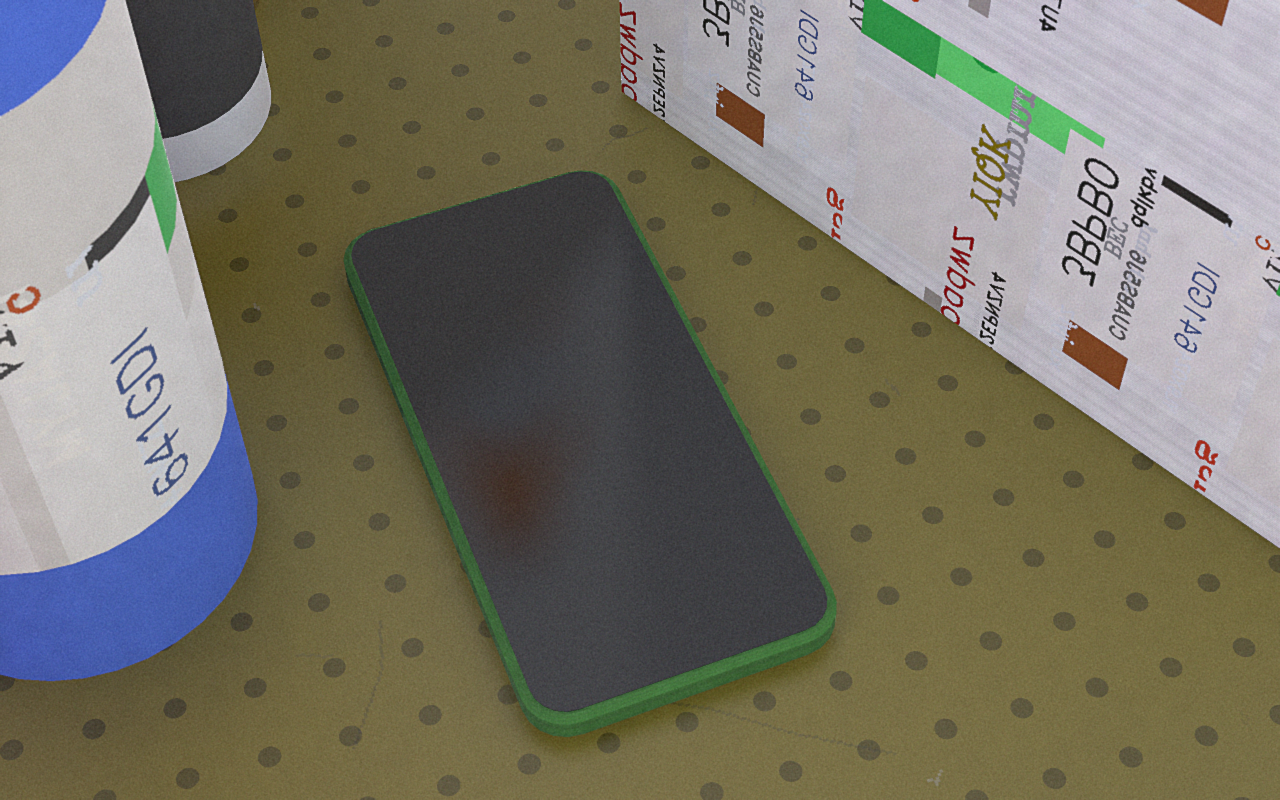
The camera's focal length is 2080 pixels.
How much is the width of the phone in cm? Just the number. 6.8
